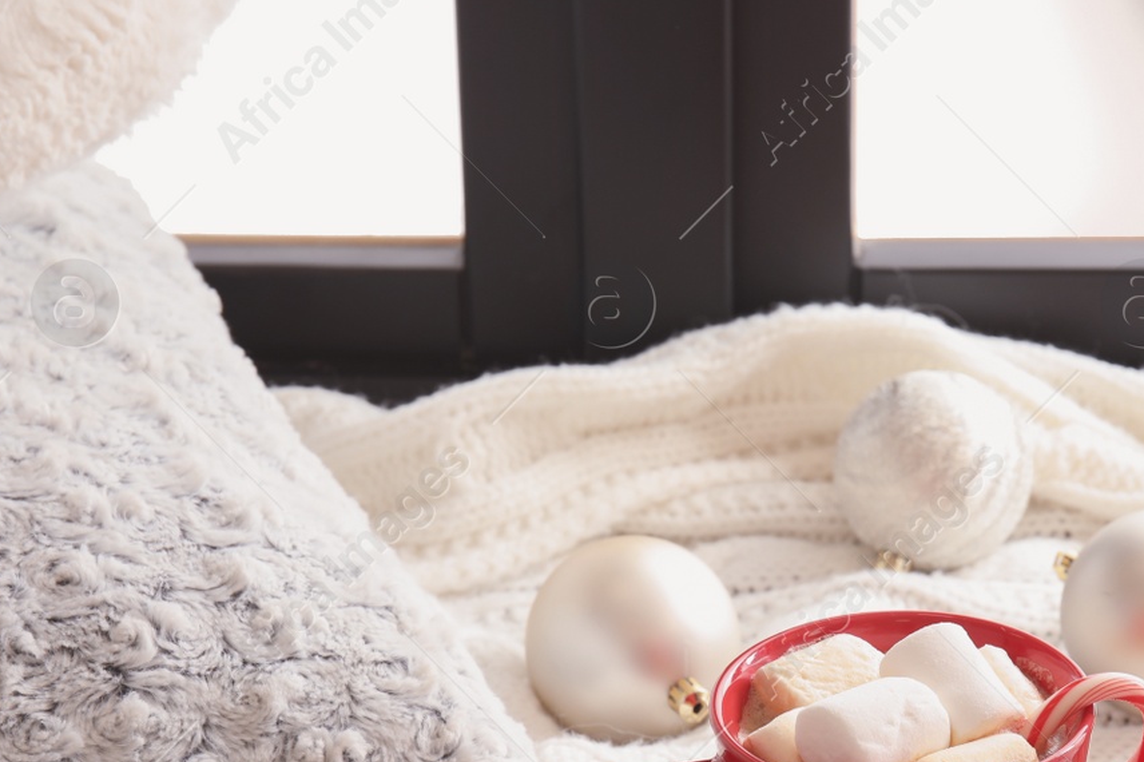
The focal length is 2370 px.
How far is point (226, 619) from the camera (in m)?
0.575
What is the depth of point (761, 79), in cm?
83.7
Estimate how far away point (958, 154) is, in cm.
87.6
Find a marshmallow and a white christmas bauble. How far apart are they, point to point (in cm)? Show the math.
Marshmallow: pixel (870, 731), depth ≈ 52.5 cm
White christmas bauble: pixel (631, 638), depth ≈ 69.4 cm
Difference in the image plane ≈ 7.2 cm
Depth difference = 69.4 - 52.5 = 16.9 cm
Straight-line distance = √(difference in the image plane² + depth difference²) = √(7.2² + 16.9²) = 18.4 cm
